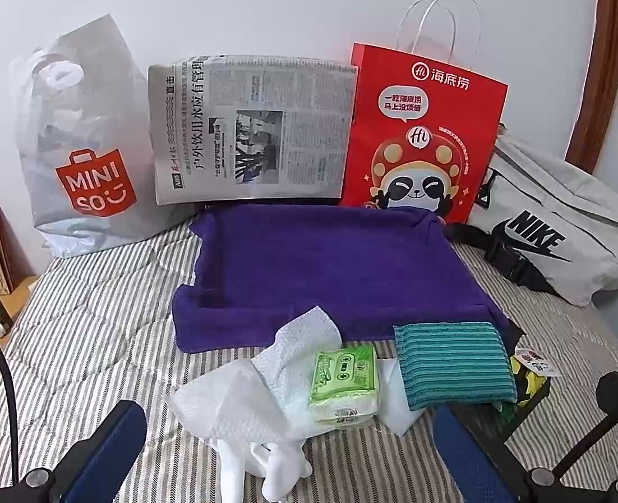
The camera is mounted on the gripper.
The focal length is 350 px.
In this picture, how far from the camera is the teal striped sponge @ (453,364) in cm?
roughly 28 centimetres

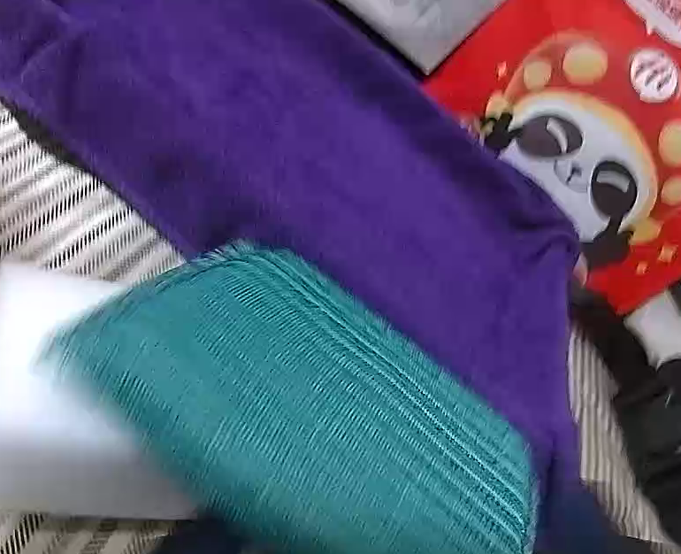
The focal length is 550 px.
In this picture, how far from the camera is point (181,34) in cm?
roughly 27 centimetres

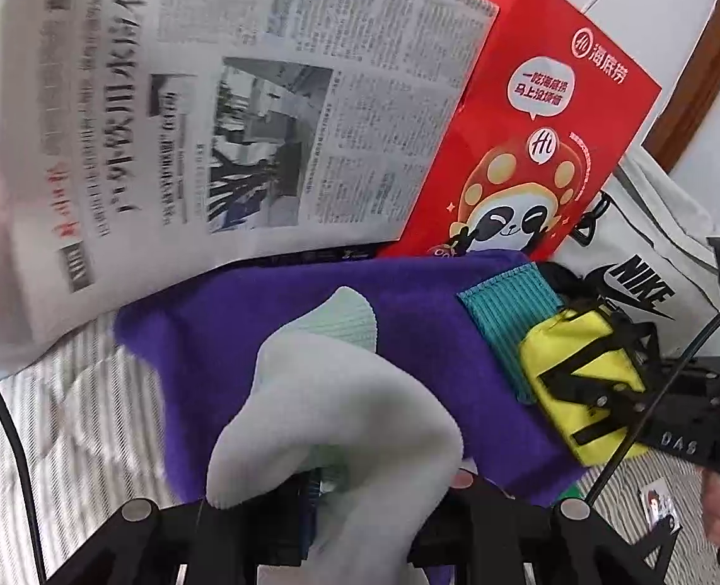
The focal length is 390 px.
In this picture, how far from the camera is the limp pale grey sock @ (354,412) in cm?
roughly 7 centimetres

